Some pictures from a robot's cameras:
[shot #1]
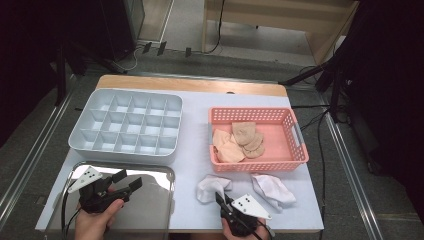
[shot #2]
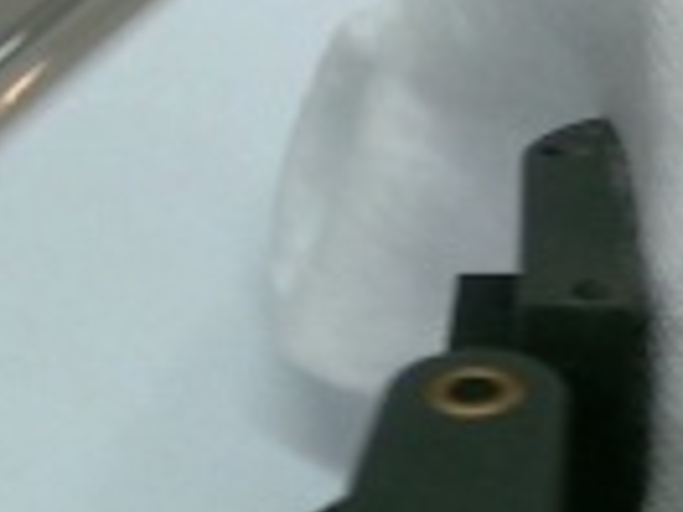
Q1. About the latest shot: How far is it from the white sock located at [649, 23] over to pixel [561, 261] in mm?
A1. roughly 22 mm

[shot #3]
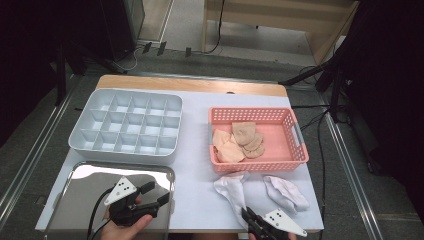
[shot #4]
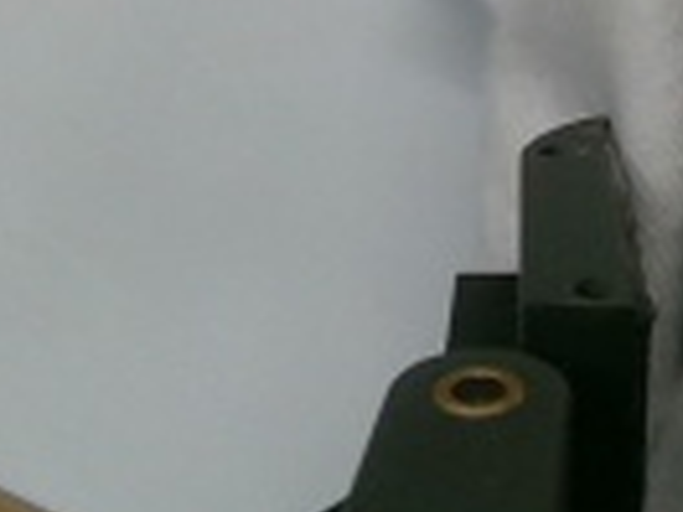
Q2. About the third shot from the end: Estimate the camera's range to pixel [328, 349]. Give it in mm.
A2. It's about 135 mm away.

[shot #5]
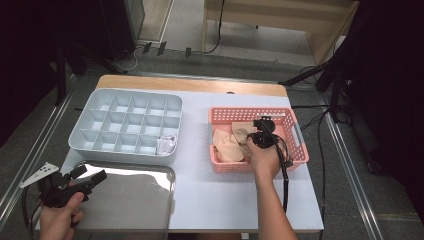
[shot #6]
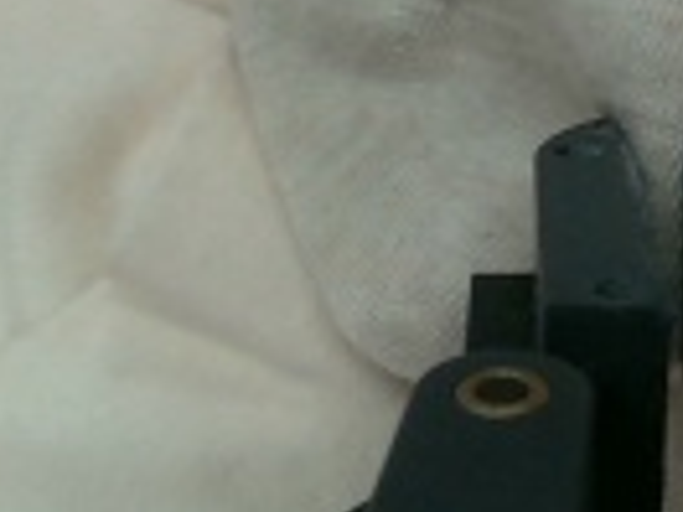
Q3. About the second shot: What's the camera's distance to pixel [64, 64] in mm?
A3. Its depth is about 210 mm.

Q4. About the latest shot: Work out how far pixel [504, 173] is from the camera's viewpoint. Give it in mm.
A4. The camera is 104 mm from pixel [504, 173].

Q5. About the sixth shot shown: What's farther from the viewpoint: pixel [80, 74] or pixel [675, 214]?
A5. It would be pixel [80, 74].

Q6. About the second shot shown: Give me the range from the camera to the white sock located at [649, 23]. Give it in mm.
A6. The white sock located at [649, 23] sits about 86 mm away.

